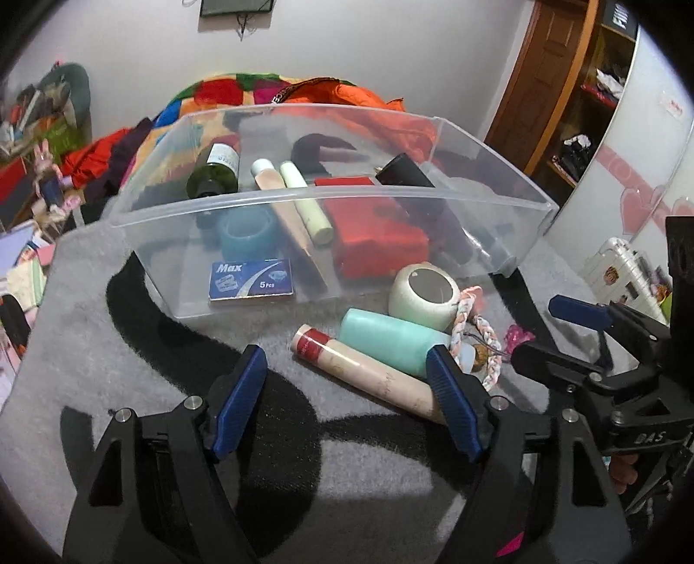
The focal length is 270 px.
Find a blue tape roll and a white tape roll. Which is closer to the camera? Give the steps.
Blue tape roll: at (247, 232), depth ≈ 9.9 cm
White tape roll: at (423, 295), depth ≈ 13.4 cm
Comparison: 9.9 < 13.4
Closer: blue tape roll
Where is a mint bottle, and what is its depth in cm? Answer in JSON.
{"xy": [386, 341], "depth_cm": 12.2}
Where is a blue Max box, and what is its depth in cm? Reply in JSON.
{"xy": [252, 280], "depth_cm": 12.2}
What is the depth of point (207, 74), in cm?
104.8
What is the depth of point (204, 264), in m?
0.105
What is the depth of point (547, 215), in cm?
14.7
